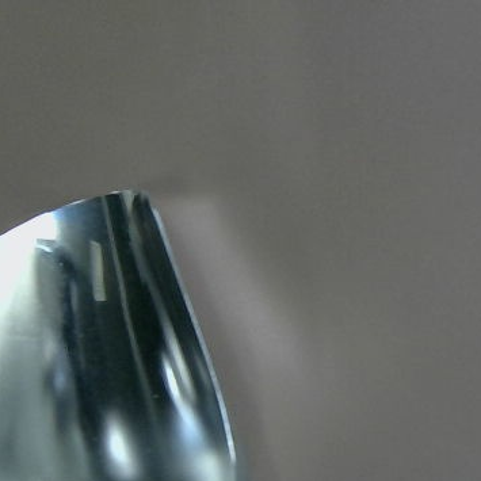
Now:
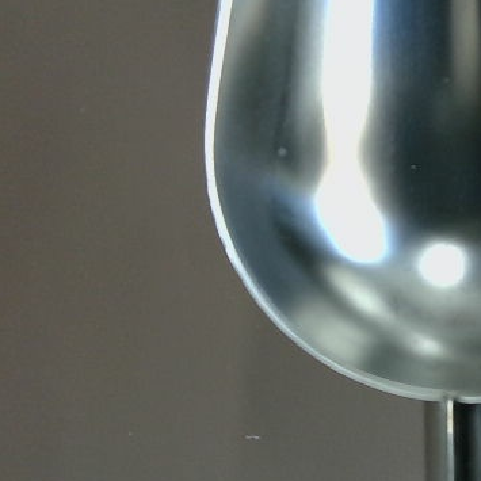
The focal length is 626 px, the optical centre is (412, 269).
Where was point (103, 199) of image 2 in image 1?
out of view
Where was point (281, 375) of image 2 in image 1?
out of view
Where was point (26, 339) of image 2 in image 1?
out of view
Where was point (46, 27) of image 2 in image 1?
out of view
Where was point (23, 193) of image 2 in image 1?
out of view
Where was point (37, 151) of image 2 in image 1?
out of view
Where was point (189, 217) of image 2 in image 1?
out of view
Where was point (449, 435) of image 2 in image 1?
moved
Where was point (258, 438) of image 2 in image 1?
out of view
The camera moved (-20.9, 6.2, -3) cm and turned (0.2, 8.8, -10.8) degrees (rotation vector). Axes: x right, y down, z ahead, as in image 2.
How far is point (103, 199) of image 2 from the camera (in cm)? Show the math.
Same point in image 1: out of view, so can't triangulate
Depth: about 26.3 cm
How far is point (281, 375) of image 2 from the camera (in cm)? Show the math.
Same point in image 1: out of view, so can't triangulate
Depth: about 26.8 cm
